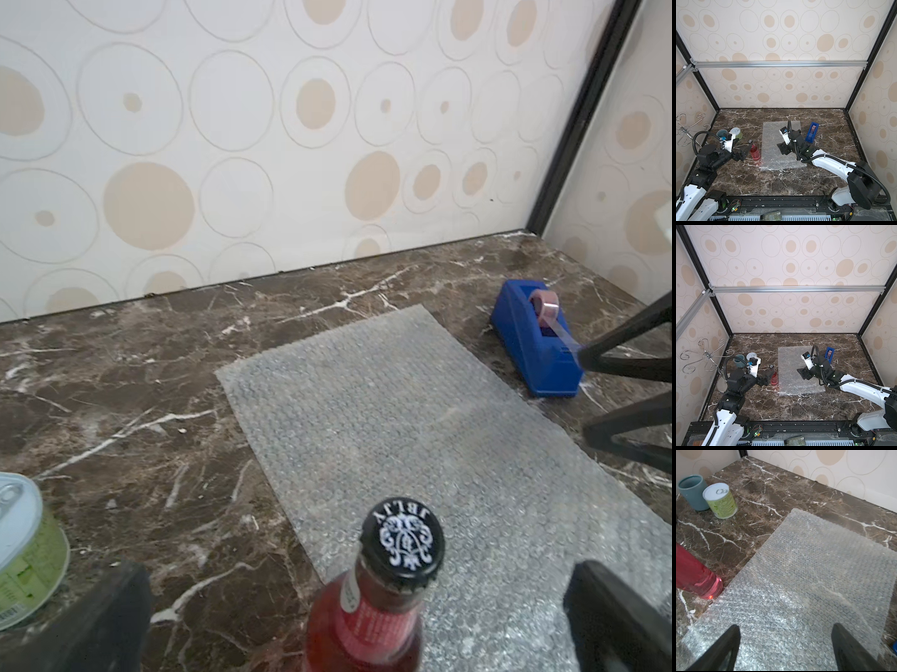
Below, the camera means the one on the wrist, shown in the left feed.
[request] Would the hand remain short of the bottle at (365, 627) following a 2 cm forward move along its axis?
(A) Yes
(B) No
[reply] A
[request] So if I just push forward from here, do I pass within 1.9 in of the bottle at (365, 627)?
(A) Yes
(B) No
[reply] B
